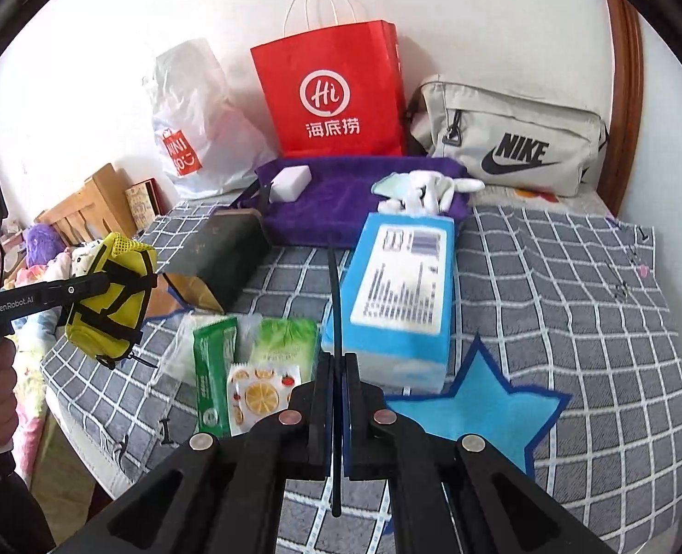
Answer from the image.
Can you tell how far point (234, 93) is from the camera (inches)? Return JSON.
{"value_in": 20.6}
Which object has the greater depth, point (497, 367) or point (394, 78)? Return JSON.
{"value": "point (394, 78)"}
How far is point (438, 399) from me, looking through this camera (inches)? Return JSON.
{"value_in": 7.8}
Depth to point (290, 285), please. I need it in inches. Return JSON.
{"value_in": 12.6}
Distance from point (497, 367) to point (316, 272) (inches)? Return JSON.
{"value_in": 8.5}
